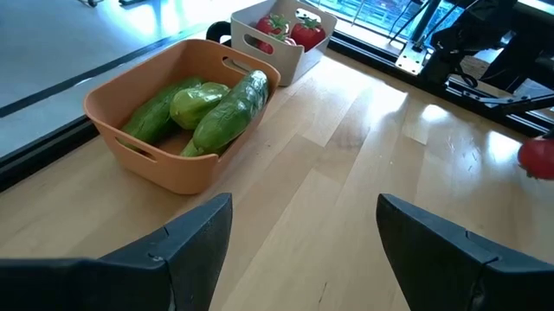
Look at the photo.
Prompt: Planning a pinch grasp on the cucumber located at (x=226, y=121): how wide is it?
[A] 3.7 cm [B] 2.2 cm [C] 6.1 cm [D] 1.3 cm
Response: A

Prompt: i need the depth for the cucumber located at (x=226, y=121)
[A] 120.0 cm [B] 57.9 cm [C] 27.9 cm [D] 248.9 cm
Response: C

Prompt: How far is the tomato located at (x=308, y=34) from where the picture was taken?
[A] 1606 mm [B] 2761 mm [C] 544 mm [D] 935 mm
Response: C

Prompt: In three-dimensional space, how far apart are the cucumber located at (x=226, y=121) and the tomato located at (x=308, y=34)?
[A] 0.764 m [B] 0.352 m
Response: B

